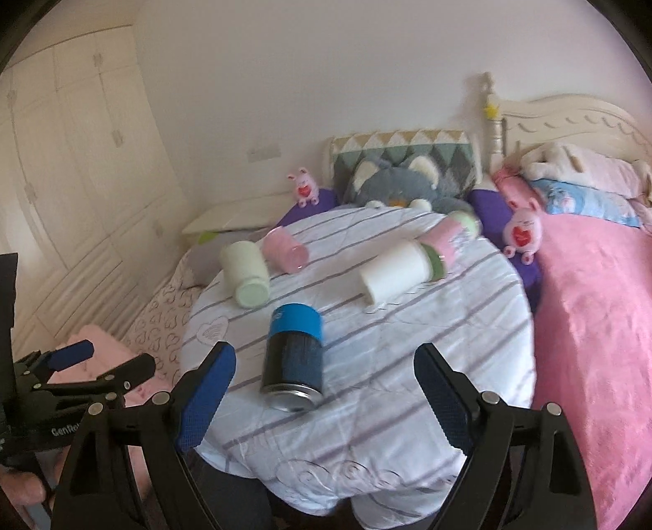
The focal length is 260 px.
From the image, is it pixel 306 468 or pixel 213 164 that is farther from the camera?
pixel 213 164

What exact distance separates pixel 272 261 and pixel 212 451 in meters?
0.354

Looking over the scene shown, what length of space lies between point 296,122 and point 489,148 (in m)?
1.027

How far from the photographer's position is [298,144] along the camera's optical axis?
1.360 meters

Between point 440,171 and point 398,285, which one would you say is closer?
point 398,285

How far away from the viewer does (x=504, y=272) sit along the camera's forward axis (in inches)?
12.94

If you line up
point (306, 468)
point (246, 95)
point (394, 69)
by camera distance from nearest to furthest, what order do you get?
point (306, 468) < point (394, 69) < point (246, 95)

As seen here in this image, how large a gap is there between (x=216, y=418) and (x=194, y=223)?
1.687 metres

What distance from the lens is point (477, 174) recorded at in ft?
3.009

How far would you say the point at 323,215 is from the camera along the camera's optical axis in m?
0.613

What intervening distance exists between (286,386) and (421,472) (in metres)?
0.152

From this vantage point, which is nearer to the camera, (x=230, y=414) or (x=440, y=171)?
(x=230, y=414)

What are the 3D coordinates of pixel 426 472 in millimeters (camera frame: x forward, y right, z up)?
(161, 92, -184)

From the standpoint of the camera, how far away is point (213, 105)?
1.337m

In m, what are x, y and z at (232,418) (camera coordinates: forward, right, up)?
(0.243, -0.109, -0.176)

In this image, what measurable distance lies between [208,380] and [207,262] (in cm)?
129.8

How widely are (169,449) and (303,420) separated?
21.4 cm

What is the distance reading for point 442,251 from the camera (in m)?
0.321

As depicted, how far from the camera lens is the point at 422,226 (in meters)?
0.478

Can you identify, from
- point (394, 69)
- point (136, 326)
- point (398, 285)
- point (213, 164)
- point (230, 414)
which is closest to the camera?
point (230, 414)

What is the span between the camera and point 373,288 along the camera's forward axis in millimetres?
316

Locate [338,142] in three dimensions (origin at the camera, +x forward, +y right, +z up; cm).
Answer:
(116.4, 6.2, 60.6)

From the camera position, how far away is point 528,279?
19.57 inches
